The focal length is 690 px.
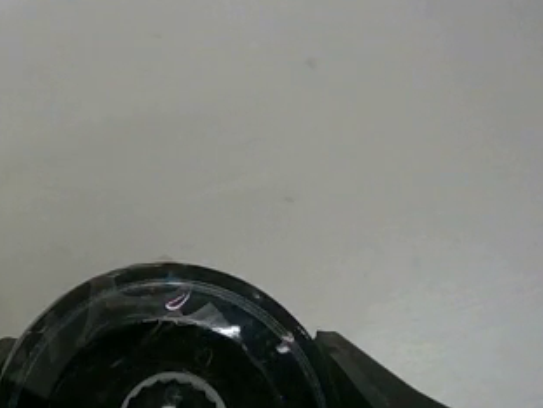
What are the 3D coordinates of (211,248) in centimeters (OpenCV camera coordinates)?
(-3.3, 2.4, 37.2)

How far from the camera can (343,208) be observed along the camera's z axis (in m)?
0.383

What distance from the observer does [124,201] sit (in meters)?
0.386

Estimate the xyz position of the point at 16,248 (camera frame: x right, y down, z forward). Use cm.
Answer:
(-14.4, 2.5, 37.3)

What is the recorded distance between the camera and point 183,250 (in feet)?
1.221

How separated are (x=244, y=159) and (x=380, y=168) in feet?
0.250

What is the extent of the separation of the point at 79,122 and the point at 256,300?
316 millimetres

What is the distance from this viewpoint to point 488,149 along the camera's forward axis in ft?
1.312

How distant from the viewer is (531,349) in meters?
0.349

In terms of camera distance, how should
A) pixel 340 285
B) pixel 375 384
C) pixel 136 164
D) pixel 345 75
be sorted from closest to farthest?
1. pixel 375 384
2. pixel 340 285
3. pixel 136 164
4. pixel 345 75

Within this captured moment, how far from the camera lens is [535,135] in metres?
0.404

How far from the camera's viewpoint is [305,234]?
0.376 m

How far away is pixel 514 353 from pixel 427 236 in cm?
7.3

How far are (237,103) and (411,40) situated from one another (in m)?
0.112

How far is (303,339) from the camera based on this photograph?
121mm

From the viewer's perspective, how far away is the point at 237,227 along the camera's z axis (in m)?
0.378

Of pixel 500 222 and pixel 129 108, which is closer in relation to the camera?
pixel 500 222

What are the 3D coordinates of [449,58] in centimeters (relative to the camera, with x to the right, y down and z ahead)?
(10.4, -8.5, 42.8)

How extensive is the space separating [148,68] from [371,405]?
0.357m

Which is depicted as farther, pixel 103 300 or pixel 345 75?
pixel 345 75

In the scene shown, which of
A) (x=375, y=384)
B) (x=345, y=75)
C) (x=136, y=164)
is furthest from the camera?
(x=345, y=75)

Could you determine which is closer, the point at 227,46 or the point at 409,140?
the point at 409,140

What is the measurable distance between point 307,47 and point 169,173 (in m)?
0.117
